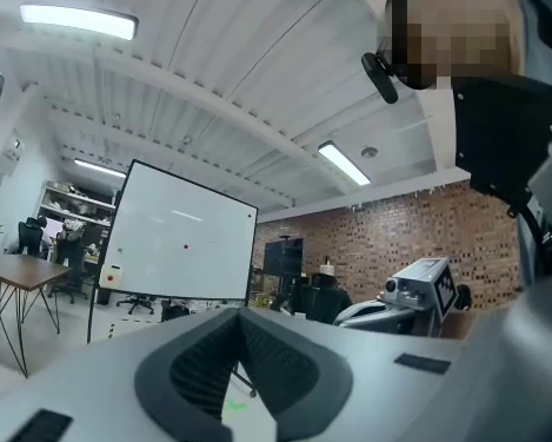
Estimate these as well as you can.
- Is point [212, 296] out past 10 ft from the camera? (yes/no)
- no
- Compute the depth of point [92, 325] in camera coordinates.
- 5.2 ft
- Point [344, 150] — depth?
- 11.1 ft
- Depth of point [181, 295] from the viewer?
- 4.4 ft
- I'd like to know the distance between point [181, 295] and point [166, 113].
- 9.7 ft
